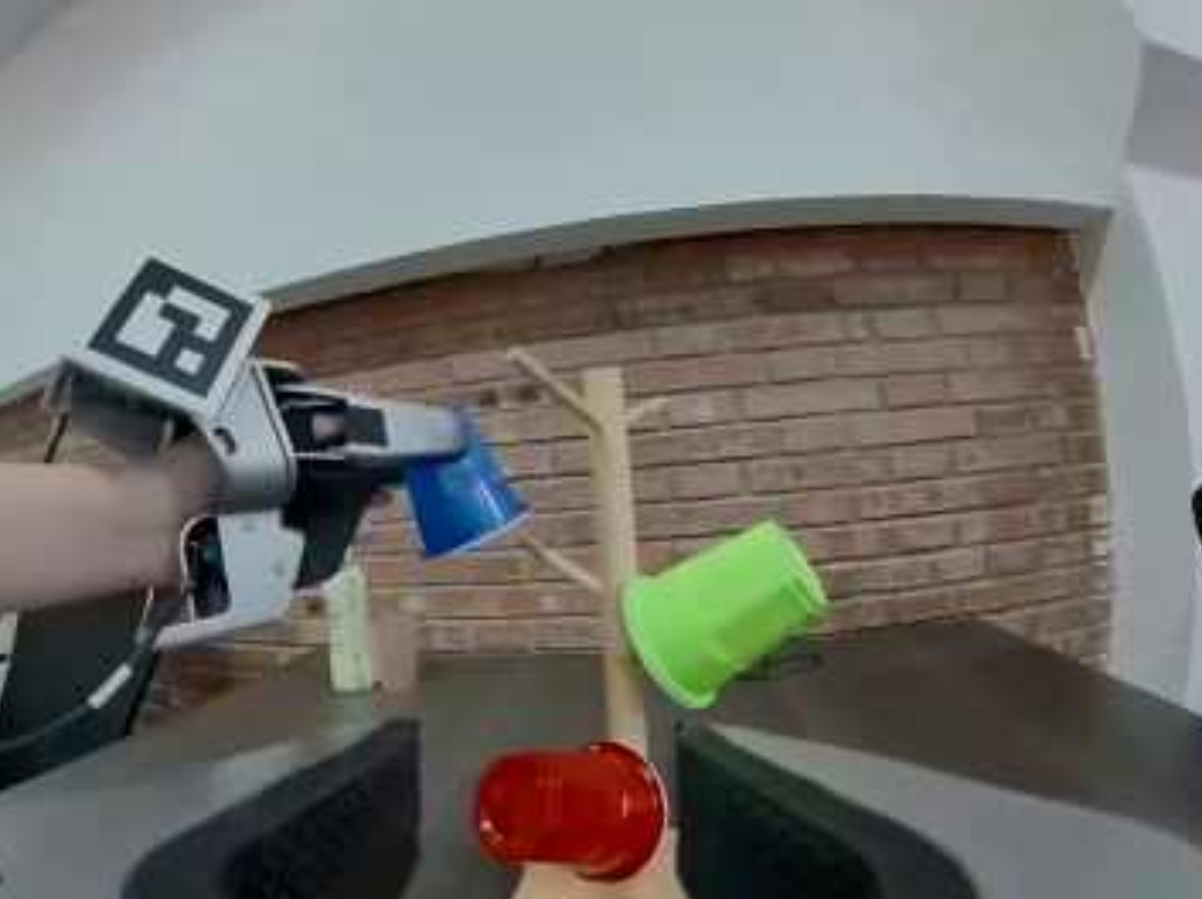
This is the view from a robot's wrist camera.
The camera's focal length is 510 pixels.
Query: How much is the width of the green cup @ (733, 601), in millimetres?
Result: Best guess: 57 mm.
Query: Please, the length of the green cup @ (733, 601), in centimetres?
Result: About 8.6 cm.
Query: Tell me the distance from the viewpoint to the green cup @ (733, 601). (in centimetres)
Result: Depth: 21.4 cm.
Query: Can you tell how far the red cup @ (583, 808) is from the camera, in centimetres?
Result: 20.2 cm or so.
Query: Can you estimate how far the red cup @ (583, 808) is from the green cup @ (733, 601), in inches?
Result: Close to 4.5 in.
